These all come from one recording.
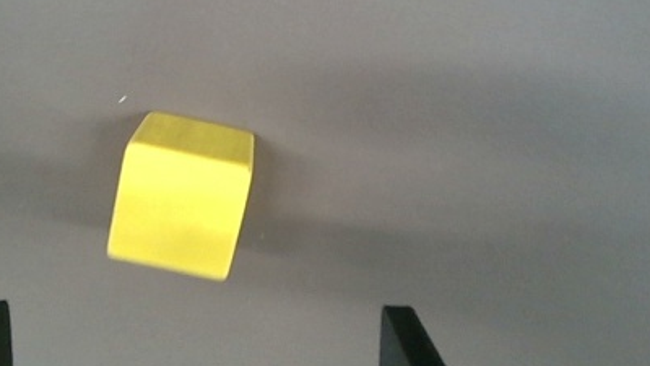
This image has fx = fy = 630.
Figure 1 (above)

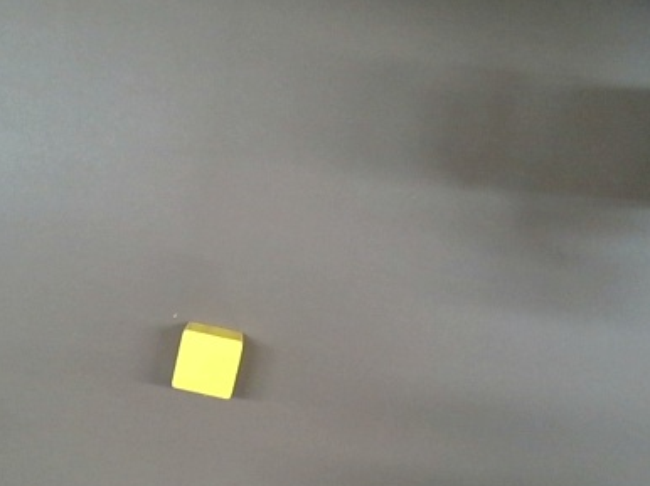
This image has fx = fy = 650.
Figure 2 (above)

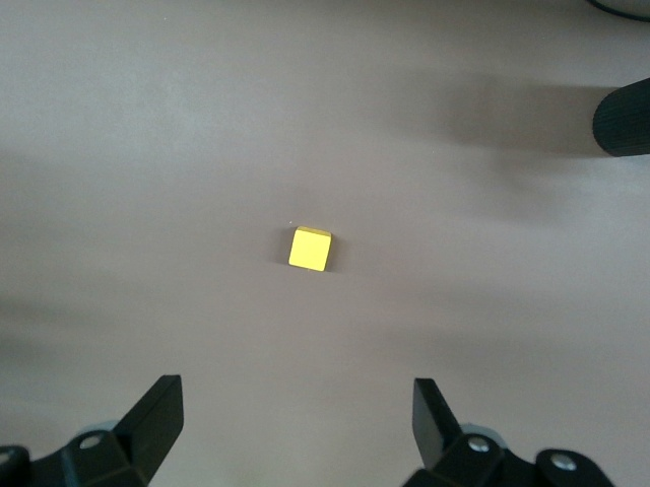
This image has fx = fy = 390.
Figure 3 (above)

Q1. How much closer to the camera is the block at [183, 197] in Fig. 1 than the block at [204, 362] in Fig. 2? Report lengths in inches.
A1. 11.2 in

